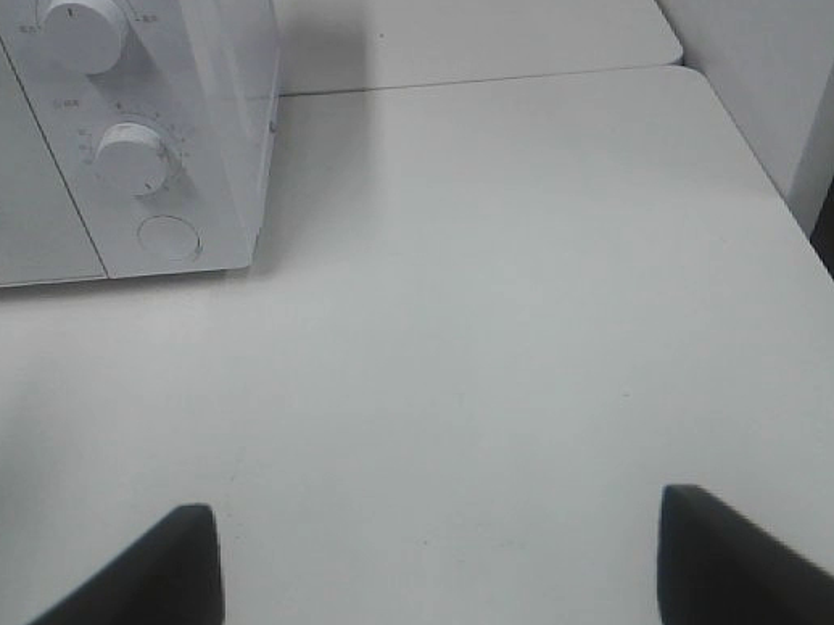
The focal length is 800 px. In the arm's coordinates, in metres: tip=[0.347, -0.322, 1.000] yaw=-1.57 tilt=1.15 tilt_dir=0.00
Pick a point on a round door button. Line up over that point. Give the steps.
Round door button: pixel (84, 23)
Going straight down, the gripper lands: below the picture
Gap right in the picture ≈ -0.155 m
Gap up in the picture ≈ 0.311 m
Picture right, in the arm's axes = (cos(yaw), sin(yaw)) = (cos(-1.57), sin(-1.57)) = (0.001, -1.000)
Picture up, in the arm's axes = (-sin(yaw), cos(yaw)) = (1.000, 0.001)
Move = gap right × picture right + gap up × picture up = -0.155 × (0.001, -1.000) + 0.311 × (1.000, 0.001) = (0.311, 0.155) m
Goal = tip + move = (0.347, -0.322) + (0.311, 0.155) = (0.658, -0.167) m
Distance to move = √(0.311² + 0.155²) = 0.347 m
Already lined up (within 0.02 m)? 0.347 ≥ 0.02, so no
